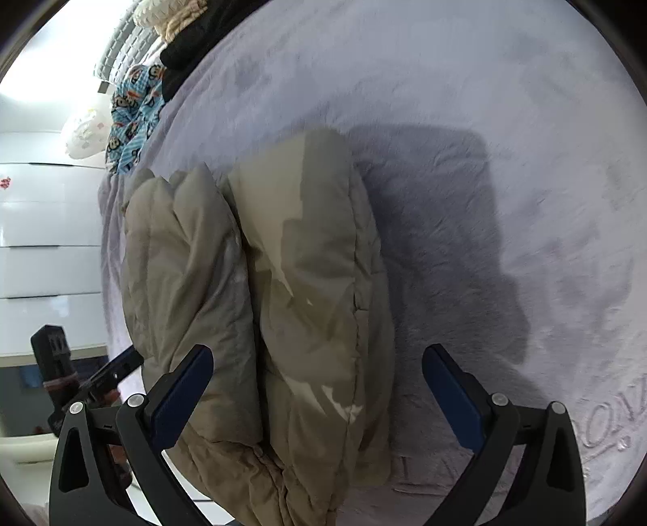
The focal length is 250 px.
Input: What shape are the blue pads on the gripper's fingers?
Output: Flat, elongated rectangles
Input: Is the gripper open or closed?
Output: The gripper is open.
Input: distance camera pixel [225, 271]
Give it in millimeters.
Output: about 128 millimeters
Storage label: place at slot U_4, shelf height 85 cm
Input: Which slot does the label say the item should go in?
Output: The item should go in slot U_4.
Input: Pixel [187, 188] is how far from the camera (millimeters)?
Output: about 124 millimeters
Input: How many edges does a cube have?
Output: A cube has 12 edges.
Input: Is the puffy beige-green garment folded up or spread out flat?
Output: Folded up
Input: How far does pixel [141, 264] lie from the point of view of this shot (millimeters)?
Output: about 140 millimeters
Input: I'd like the distance from the camera to the jacket @ [282, 304]. Give it in millimeters.
Output: about 116 millimeters
